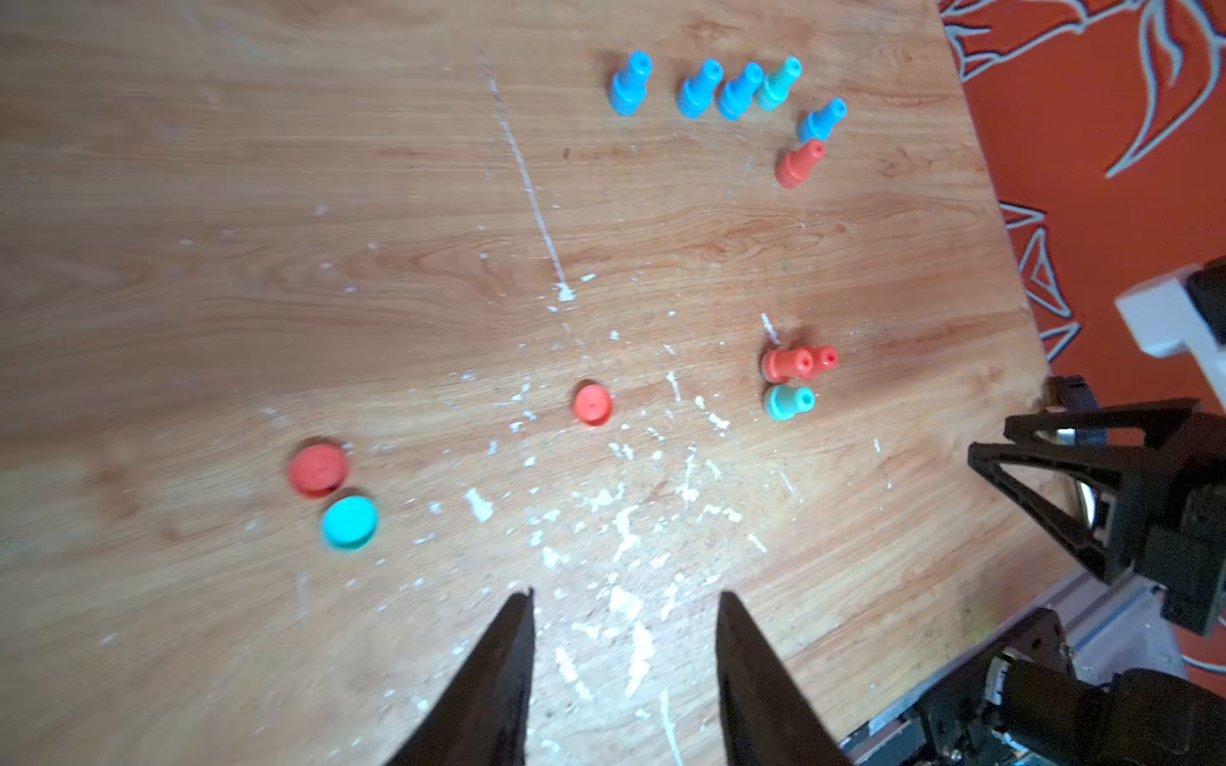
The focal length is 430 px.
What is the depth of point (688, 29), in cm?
38.2
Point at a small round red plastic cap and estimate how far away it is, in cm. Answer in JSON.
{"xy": [592, 404], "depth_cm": 29.3}
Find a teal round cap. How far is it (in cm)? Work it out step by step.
Position in the image: (350, 522)
Edge pixels: (350, 496), (350, 549)
Span in pixels = 549 - 496 = 53 px
Physical span ≈ 2.7 cm
Distance = focal length * physical span / span in pixels = 430 * 2.7 / 53 = 21.9 cm
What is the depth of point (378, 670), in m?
0.23
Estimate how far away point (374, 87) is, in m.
0.28
